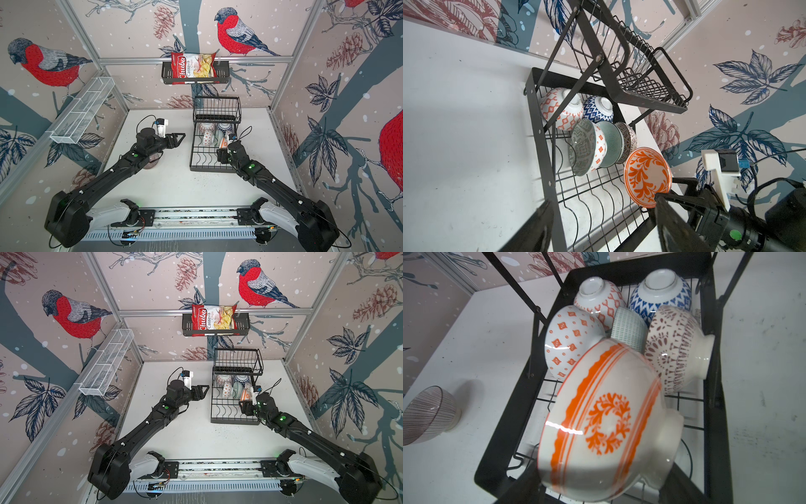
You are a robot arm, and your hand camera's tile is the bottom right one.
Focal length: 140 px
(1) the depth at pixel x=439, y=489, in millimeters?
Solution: Approx. 281 mm.
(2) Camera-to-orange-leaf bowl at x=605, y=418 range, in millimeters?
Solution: Approx. 67 mm.
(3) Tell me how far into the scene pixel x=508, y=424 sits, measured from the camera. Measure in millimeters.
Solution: Approx. 225 mm.
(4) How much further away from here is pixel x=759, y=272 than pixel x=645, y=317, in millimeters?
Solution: Approx. 38 mm.
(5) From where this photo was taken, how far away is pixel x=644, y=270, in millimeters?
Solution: Approx. 294 mm.
